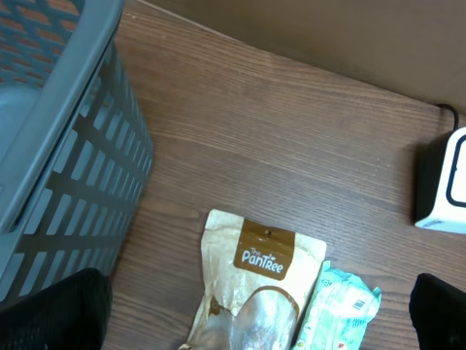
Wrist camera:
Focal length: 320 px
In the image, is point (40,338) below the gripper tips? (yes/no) Yes
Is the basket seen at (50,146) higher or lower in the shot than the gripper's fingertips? Higher
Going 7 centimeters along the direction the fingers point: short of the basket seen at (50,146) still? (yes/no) No
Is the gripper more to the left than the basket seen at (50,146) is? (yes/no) No
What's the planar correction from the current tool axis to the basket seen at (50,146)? Left: 8.8 centimeters and up: 2.4 centimeters
